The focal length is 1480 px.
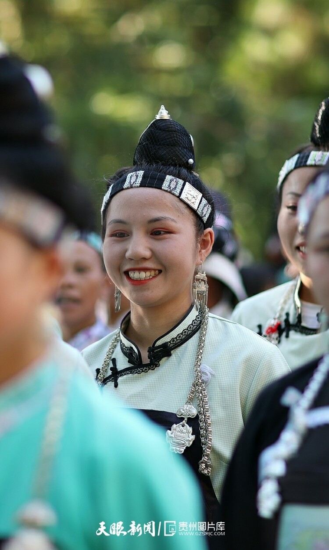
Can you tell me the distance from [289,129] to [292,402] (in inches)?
864

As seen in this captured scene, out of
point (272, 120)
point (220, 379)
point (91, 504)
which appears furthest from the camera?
point (272, 120)

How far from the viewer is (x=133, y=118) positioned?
2270cm

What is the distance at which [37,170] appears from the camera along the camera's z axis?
2760mm

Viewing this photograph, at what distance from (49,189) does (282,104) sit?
24748 mm

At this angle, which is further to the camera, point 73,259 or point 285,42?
point 285,42

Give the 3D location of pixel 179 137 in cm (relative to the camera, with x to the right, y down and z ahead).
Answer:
(7, -63, 678)

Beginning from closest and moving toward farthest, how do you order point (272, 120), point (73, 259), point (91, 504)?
point (91, 504), point (73, 259), point (272, 120)

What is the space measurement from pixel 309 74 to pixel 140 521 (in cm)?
2580

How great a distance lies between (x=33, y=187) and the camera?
2756 mm

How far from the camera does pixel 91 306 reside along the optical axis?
9.55 m

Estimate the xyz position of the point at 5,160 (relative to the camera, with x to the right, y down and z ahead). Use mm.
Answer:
(-293, -211, 2723)

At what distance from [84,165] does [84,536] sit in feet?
60.0

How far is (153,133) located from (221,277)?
9.77 ft

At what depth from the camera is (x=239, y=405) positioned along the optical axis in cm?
571

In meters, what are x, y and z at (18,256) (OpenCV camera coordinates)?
(-0.27, -0.03, 2.72)

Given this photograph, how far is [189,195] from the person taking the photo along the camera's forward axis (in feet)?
21.2

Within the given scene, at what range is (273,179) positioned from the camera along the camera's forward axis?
25.3 metres

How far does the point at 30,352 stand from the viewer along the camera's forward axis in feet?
9.44

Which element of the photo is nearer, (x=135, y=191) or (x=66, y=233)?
(x=66, y=233)

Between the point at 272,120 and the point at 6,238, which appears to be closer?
the point at 6,238

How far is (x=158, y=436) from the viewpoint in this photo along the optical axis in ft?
9.57

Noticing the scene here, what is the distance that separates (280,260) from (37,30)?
393 inches
